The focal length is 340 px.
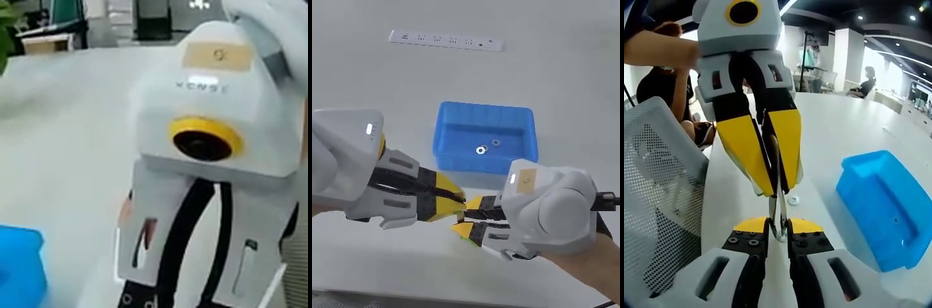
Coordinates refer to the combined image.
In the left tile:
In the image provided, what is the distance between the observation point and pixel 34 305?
0.228 meters

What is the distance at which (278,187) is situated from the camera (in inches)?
6.08

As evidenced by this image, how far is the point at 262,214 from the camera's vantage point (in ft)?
0.507

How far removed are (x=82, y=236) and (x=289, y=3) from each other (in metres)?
0.276

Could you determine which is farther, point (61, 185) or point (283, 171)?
point (61, 185)

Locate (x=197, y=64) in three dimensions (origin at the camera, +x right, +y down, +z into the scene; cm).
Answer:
(1.6, -3.3, 12.1)

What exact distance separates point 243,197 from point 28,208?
285 millimetres

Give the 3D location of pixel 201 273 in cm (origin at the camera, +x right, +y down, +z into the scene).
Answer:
(4.1, 10.1, 27.1)

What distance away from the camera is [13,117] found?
0.698 metres

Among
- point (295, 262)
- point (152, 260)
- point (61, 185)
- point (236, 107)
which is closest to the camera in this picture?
point (236, 107)

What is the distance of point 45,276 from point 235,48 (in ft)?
0.737

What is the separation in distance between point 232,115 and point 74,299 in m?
0.205

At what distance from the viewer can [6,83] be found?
3.435 ft

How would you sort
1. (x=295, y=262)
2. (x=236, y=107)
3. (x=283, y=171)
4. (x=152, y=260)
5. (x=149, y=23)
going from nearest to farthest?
(x=236, y=107)
(x=283, y=171)
(x=152, y=260)
(x=295, y=262)
(x=149, y=23)

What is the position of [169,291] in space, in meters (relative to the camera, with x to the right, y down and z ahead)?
(0.008, 0.068, 0.158)

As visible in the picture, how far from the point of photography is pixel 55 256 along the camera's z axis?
0.294m

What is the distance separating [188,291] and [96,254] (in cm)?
9.3

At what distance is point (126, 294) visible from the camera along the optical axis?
154mm

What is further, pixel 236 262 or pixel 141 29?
pixel 141 29

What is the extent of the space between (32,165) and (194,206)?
35.6 centimetres

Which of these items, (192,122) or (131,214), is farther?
(131,214)

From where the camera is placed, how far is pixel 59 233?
1.068 feet

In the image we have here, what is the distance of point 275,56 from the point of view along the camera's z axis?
0.407 feet
